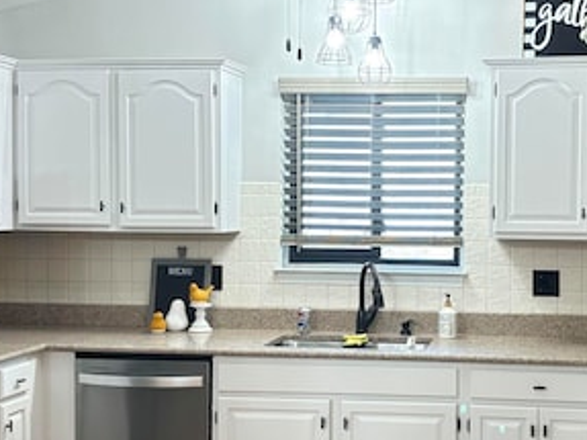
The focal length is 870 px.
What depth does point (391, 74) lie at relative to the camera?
13.5 ft

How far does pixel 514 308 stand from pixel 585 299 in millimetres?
339

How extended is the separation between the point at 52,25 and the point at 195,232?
1.31 metres

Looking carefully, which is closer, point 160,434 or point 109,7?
point 160,434

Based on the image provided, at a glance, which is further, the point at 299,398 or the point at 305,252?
the point at 305,252

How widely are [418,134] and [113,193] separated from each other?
1450 mm

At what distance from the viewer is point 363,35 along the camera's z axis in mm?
4203

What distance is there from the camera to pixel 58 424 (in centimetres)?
395

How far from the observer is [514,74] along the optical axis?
368cm

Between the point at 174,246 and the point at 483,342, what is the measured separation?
1625mm

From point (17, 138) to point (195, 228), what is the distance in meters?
0.93

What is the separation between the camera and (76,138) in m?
4.22

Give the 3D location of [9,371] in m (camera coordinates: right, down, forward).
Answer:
(-1.13, 0.61, 3.71)

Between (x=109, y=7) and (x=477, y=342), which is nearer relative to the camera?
(x=477, y=342)

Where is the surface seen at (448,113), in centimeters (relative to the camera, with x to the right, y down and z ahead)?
(75, -51, 411)

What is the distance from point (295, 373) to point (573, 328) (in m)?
1.32

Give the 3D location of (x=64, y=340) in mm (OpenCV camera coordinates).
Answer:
(-993, 534, 4030)

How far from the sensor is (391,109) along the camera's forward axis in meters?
4.20

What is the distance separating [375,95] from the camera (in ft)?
13.8

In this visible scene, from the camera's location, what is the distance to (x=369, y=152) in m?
4.25

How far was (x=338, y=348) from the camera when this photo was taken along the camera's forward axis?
3.78 meters
